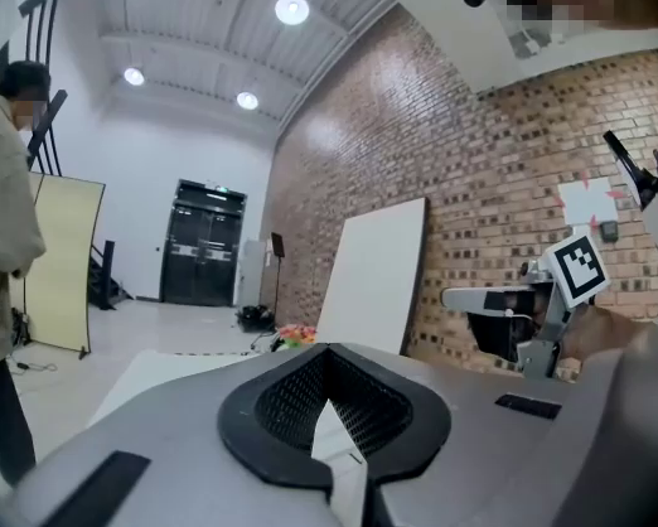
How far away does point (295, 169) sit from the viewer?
11.697ft

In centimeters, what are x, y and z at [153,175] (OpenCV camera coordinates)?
(-457.2, -221.0, 355.4)

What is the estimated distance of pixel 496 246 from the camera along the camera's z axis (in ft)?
2.885

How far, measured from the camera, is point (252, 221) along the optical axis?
5269mm

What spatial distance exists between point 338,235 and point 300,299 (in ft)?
3.770

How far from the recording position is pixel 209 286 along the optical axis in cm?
463.4

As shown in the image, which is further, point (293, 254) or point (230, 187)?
point (230, 187)

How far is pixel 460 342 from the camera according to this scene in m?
0.991

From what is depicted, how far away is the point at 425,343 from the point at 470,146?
1.374 meters

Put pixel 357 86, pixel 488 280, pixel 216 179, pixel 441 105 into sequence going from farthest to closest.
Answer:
pixel 216 179, pixel 357 86, pixel 441 105, pixel 488 280

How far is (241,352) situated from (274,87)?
20.516 ft

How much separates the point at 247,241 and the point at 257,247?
30.1cm

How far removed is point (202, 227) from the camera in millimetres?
4501

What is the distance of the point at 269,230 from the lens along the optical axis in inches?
177.66

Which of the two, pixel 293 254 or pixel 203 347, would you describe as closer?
pixel 203 347

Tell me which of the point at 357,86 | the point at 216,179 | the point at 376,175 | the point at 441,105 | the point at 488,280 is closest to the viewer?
the point at 488,280

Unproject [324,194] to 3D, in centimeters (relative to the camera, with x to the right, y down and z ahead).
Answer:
(-5.8, -94.2, 250.0)

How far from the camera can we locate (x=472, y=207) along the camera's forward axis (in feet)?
3.287

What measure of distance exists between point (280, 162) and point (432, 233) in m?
4.742

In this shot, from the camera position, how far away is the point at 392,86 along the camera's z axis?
61.56 inches

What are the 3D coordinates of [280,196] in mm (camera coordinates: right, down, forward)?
(-1118, -1552, 4136)

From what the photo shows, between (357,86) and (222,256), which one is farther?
(222,256)

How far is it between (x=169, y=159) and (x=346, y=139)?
490.4 cm
